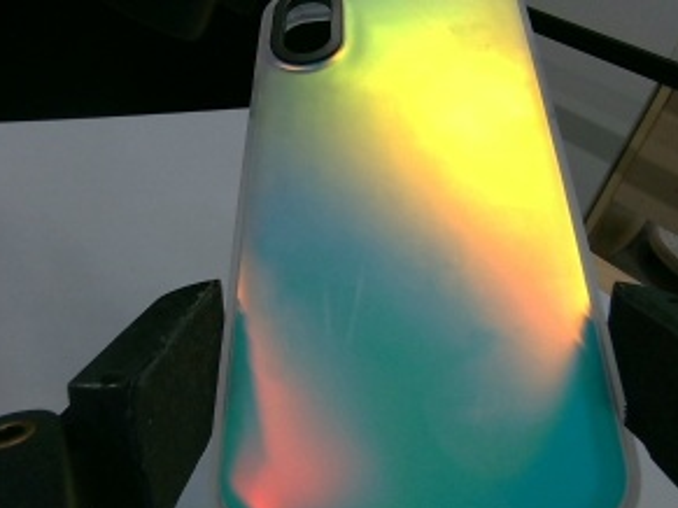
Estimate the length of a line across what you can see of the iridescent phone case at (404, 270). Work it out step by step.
Real size: about 6.8 cm
Opposite edges: (236, 270), (590, 270)
Apparent size = 590 - 236 = 354 px
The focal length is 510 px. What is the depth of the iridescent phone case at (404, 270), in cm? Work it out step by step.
Distance = focal length * real size / apparent size = 510 * 6.8 / 354 = 9.8 cm
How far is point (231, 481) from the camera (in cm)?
8.6
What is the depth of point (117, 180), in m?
0.37
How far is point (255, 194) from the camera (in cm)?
10.9
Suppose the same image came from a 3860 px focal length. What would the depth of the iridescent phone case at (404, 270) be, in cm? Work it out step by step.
Distance = focal length * real size / apparent size = 3860 * 6.8 / 354 = 74.1 cm
